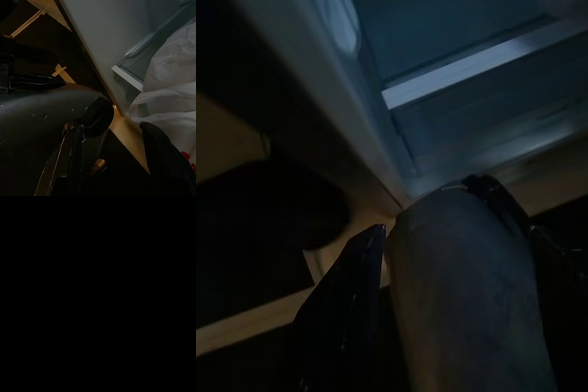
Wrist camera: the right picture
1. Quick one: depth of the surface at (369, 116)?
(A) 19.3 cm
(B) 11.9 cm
A
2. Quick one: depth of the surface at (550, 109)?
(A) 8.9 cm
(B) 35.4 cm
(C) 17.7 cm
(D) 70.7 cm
B
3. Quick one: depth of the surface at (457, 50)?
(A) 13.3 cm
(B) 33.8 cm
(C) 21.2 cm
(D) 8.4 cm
C
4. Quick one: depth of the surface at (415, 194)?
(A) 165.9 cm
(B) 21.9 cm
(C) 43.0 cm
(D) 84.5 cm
C
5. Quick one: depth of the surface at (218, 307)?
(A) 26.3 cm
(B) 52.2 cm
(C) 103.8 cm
B
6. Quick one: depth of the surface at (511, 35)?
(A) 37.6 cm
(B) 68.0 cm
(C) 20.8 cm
C
